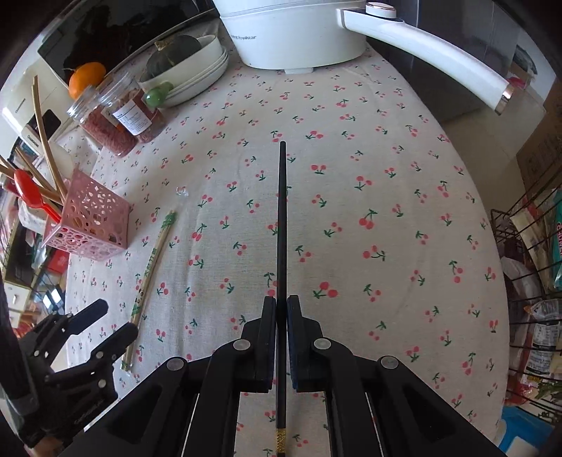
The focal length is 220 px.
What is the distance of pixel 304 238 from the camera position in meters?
0.169

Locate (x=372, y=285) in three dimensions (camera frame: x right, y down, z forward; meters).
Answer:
(0.065, 0.028, 0.146)

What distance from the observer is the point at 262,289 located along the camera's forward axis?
6.44 inches

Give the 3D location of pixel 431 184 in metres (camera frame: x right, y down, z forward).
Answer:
(0.135, -0.057, 0.157)

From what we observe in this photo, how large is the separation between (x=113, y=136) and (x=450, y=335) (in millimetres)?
475

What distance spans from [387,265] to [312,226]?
67 mm

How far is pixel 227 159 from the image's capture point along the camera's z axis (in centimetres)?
21.2

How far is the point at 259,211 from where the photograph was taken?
0.185 metres

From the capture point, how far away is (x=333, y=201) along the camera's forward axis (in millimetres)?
173

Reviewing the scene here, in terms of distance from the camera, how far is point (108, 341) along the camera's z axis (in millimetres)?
119

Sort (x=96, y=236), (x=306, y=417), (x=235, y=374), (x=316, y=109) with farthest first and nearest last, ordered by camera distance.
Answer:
(x=316, y=109) > (x=96, y=236) > (x=306, y=417) > (x=235, y=374)

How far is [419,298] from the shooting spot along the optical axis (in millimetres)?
134

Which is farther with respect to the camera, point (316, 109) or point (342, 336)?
point (316, 109)

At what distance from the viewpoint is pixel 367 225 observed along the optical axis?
0.527ft

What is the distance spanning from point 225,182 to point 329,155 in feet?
0.342

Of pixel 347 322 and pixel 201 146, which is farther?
pixel 201 146

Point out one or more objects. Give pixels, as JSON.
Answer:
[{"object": "black chopstick", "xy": [281, 225]}, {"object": "white cooker", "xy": [291, 31]}]

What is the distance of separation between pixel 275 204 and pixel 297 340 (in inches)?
5.01
